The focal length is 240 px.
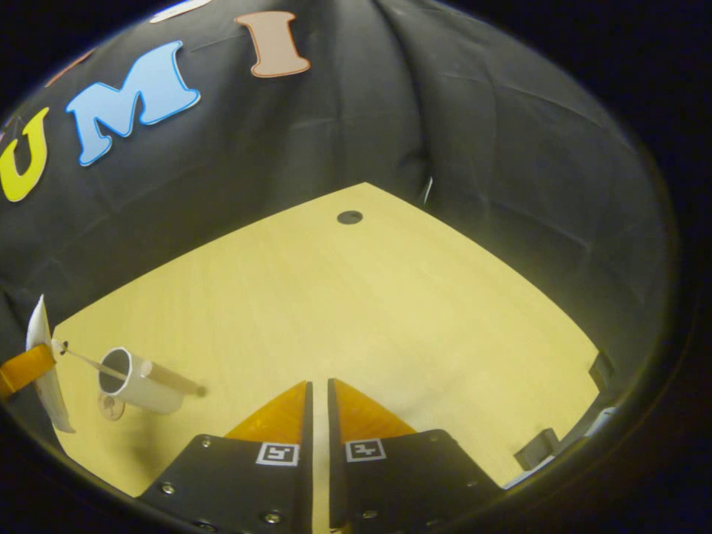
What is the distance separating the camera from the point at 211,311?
13.12 inches

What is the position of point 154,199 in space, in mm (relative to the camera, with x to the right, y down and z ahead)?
(-466, -193, 393)

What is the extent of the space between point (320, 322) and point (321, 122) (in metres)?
0.571

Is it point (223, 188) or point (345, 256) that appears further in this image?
point (223, 188)

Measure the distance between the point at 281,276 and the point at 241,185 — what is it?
325 mm

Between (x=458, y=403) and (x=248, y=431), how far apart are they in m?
0.229

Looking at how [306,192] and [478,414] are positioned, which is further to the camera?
[306,192]

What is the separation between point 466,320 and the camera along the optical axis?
28.8 cm

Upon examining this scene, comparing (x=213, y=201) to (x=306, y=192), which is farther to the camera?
(x=306, y=192)

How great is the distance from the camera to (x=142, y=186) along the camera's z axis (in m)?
0.356

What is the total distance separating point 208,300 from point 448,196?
2.054ft

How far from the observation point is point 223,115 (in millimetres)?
375

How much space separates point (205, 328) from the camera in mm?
307

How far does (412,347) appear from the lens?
270 mm

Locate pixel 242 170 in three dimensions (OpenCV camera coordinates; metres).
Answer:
(-0.269, -0.274, 0.494)

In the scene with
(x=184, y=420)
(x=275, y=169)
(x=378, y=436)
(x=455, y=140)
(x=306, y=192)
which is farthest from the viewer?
(x=306, y=192)

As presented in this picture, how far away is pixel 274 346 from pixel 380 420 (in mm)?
231

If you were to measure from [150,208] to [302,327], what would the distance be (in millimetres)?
500

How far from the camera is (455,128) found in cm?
45.2

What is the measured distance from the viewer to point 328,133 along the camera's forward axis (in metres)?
0.556

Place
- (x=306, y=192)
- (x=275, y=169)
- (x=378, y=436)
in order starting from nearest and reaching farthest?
(x=378, y=436) → (x=275, y=169) → (x=306, y=192)

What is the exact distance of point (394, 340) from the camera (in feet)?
0.921

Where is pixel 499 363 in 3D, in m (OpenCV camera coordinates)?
(0.184, 0.129, 0.233)
